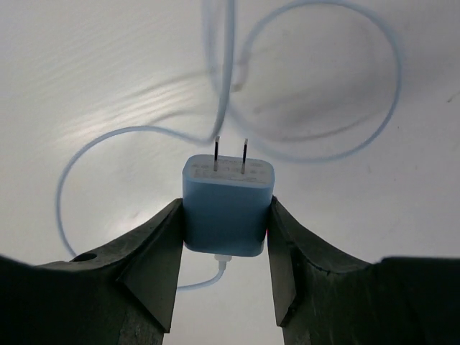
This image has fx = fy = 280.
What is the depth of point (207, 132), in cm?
23.9
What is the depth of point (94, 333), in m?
0.060
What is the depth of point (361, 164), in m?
0.239
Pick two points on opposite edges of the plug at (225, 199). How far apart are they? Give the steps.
Physical size ≈ 4.8 cm
Endpoints: (220, 253), (230, 156)
Apparent size = √((230 − 220)² + (253 − 156)²) = 98 px
